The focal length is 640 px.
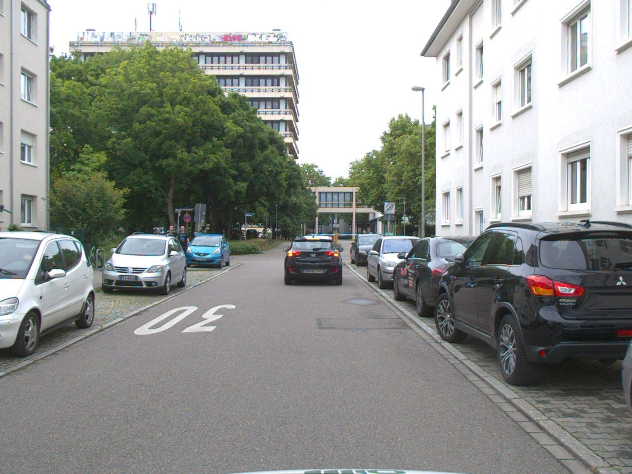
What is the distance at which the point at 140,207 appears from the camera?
54282 millimetres

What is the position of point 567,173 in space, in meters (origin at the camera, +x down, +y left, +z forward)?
(-1.45, -6.03, 15.24)

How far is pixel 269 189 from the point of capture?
53444mm

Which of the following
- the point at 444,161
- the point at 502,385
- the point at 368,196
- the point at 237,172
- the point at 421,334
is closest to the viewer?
the point at 502,385

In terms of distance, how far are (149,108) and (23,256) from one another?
43.5m

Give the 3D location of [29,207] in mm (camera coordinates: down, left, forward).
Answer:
(-1358, 13687, 30564)

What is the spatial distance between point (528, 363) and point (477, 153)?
19645 millimetres

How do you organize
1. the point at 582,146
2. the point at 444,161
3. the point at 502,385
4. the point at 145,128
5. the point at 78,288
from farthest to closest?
the point at 145,128 → the point at 444,161 → the point at 582,146 → the point at 78,288 → the point at 502,385

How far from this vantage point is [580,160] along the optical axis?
1671 centimetres

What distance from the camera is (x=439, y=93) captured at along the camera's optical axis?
3117cm

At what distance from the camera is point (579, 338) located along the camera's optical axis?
232 inches

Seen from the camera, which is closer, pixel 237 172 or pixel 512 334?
pixel 512 334

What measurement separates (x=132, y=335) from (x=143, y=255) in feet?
24.9

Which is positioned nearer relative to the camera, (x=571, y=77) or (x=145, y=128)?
(x=571, y=77)

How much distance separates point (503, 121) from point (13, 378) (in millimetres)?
17404

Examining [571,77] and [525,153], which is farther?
[525,153]

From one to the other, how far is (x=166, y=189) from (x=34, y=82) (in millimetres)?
23965

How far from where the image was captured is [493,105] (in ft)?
73.1

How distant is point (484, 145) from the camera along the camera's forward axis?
2319 cm

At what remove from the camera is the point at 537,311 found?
6058 mm

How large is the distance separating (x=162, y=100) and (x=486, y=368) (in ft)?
148

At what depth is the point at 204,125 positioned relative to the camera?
2034 inches

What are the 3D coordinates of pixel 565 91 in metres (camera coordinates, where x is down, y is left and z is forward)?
(-3.36, -6.06, 15.44)
